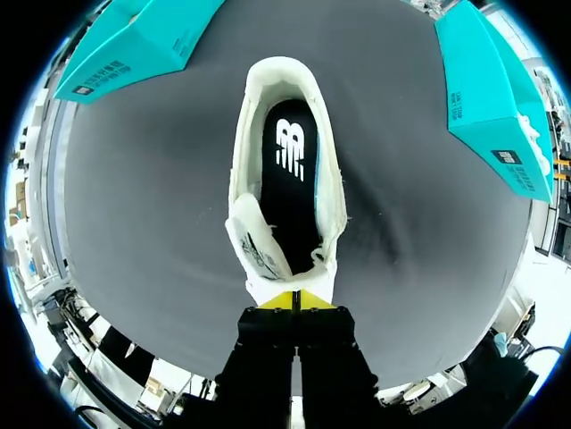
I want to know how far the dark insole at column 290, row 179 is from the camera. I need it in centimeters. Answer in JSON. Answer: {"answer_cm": 18.3}
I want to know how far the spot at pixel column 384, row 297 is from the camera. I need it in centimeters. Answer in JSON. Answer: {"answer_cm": 25.8}
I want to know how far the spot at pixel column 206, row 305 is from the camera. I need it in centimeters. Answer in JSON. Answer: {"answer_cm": 25.4}
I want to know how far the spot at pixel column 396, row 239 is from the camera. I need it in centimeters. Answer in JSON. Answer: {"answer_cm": 23.7}
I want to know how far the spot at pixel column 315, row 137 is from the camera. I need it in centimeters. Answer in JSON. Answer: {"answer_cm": 16.3}
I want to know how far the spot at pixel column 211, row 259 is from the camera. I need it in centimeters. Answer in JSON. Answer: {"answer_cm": 23.6}
